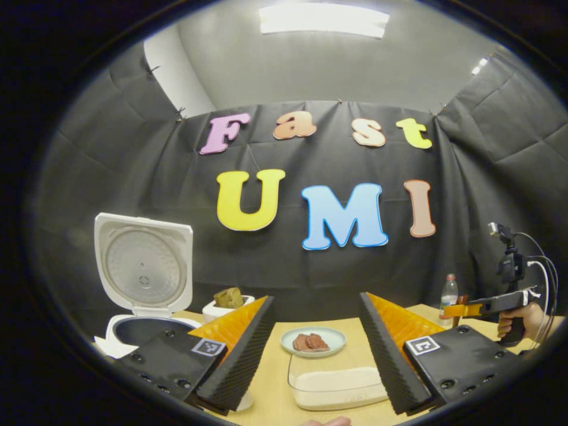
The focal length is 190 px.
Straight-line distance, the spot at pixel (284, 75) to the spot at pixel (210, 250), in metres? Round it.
2.36 metres
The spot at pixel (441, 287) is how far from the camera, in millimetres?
546 millimetres
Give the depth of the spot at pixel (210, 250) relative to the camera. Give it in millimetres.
864 millimetres
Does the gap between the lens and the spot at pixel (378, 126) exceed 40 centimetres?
yes
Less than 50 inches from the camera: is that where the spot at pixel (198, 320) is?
yes
